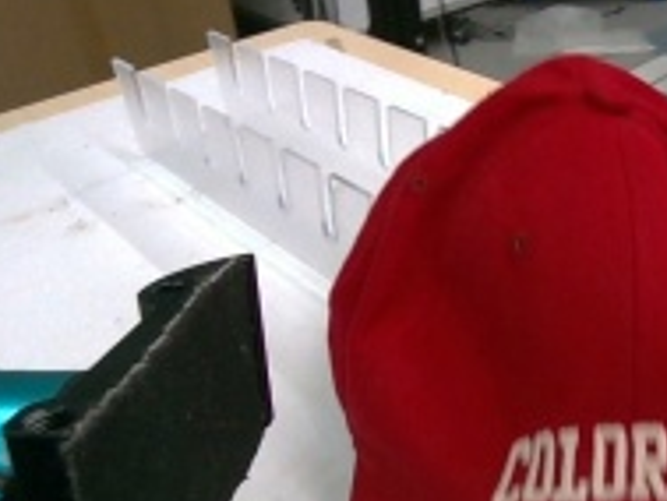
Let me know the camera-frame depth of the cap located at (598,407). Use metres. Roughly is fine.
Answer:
0.19
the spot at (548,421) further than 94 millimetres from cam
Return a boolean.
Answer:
True
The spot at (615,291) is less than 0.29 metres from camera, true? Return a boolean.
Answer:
True
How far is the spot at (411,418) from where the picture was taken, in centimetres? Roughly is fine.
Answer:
23
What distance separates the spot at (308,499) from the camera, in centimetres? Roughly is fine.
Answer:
28
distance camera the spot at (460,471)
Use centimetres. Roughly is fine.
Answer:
21
